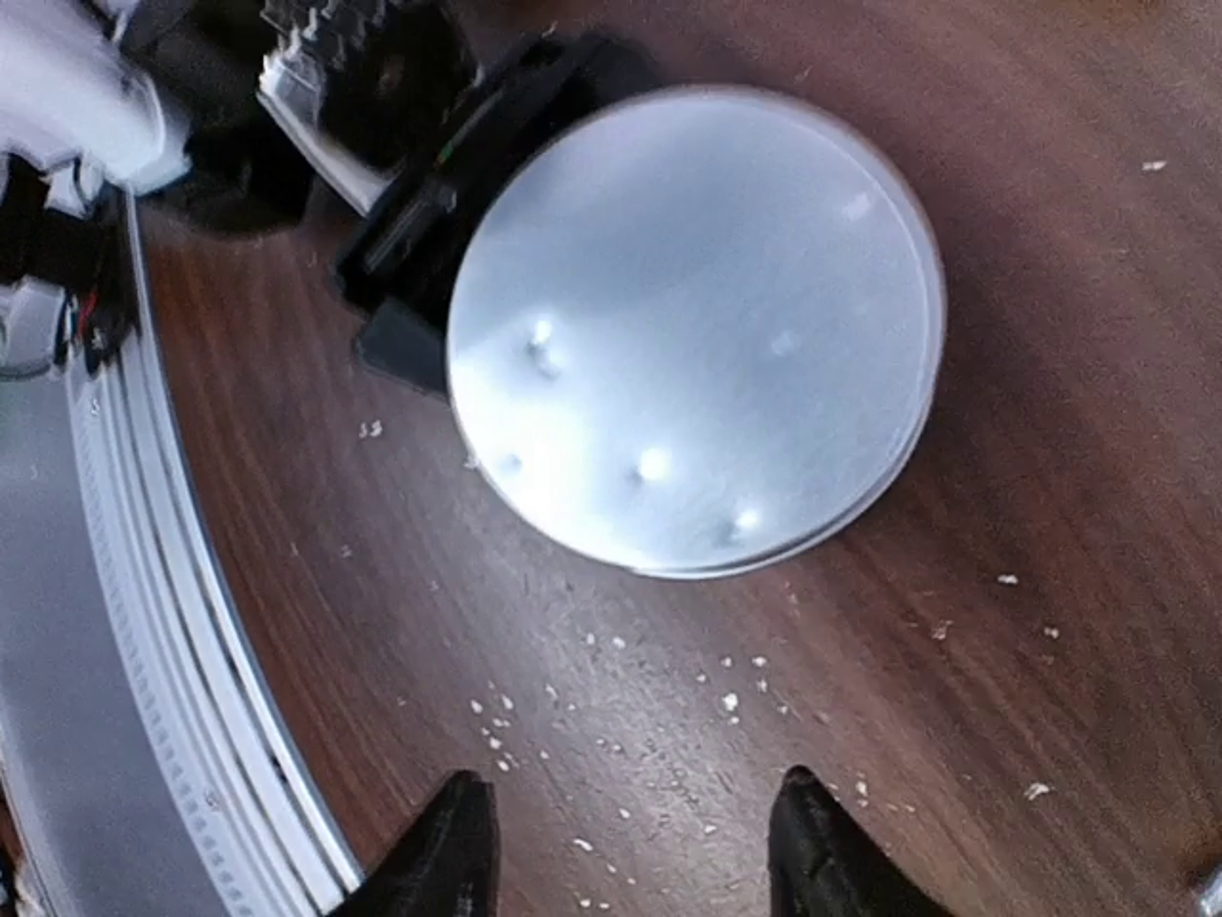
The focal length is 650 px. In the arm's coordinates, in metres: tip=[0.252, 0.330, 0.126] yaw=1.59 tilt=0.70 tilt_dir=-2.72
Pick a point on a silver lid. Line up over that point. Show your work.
Silver lid: pixel (697, 316)
Spot straight below the gripper: (738, 701)
Gap right in the picture ≈ 0.014 m (measured parallel to the ground, though from here the point appears left of the landing spot)
Gap up in the picture ≈ 0.076 m
Picture right, in the arm's axes = (cos(yaw), sin(yaw)) = (cos(1.59), sin(1.59)) = (-0.019, 1.000)
Picture up, in the arm's axes = (-sin(yaw), cos(yaw)) = (-1.000, -0.019)
Move = gap right * picture right + gap up * picture up = 0.014 * (-0.019, 1.000) + 0.076 * (-1.000, -0.019) = (-0.076, 0.013) m
New position = tip + move = (0.252, 0.330) + (-0.076, 0.013) = (0.176, 0.343) m
Distance to move = sqrt((-0.076)^2 + 0.013^2) = 0.077 m
Lined up to begin with (within 0.02 m)? 0.077 >= 0.02, so no
